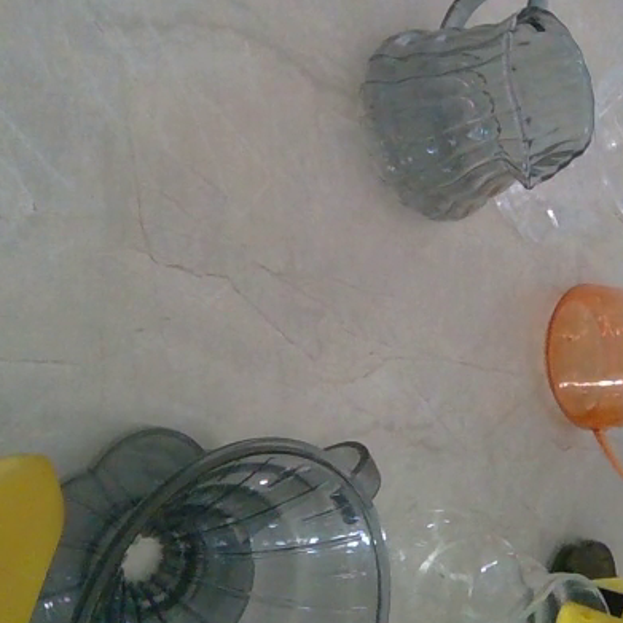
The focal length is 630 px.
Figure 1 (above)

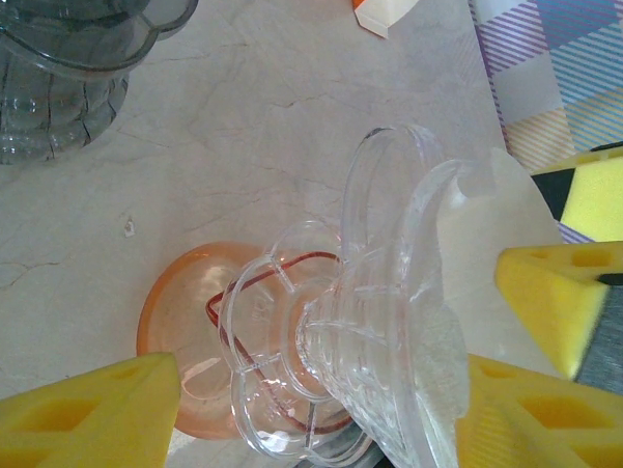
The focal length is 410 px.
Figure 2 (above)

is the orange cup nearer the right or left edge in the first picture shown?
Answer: right
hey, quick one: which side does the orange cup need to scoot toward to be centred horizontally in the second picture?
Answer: right
